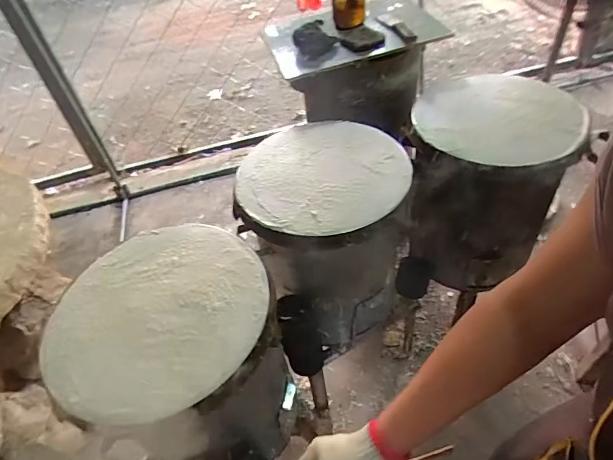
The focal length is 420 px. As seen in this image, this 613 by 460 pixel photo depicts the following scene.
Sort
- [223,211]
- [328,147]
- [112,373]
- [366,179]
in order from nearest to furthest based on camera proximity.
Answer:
[112,373] < [366,179] < [328,147] < [223,211]

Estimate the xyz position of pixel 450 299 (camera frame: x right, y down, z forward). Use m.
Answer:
(0.575, 0.276, 1.680)

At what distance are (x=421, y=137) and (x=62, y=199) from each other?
6.842 feet

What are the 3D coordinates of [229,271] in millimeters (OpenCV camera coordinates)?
(-144, 78, 784)

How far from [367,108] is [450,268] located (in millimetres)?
548

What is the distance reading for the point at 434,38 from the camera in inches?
49.12

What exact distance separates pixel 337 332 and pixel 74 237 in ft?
4.911

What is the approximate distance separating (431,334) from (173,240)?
108.9 cm

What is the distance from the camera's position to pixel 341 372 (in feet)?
4.898

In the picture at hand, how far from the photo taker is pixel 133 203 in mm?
2297

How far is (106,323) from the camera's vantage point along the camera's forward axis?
727 mm

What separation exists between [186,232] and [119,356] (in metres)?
0.275

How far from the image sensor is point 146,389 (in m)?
0.644

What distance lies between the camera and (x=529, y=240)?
115.5 centimetres

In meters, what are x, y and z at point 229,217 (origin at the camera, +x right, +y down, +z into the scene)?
(-0.382, -0.064, 2.079)

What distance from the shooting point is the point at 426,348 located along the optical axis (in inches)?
60.79

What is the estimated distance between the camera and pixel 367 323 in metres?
1.207

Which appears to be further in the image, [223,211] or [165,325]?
[223,211]

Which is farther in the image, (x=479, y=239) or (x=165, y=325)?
(x=479, y=239)

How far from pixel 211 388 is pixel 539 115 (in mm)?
938

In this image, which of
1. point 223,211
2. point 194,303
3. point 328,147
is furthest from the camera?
point 223,211

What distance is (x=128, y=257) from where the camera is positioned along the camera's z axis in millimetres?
828

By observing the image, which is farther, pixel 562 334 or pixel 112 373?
pixel 112 373
